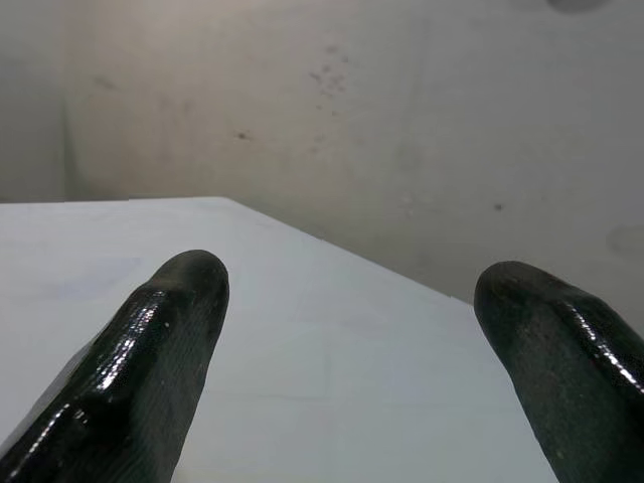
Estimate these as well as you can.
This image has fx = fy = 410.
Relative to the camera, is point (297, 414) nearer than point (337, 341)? yes
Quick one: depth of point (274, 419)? 11 inches
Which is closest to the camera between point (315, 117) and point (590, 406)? point (590, 406)
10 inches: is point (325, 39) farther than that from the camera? yes
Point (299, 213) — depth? 34 inches
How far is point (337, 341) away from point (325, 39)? 25 inches
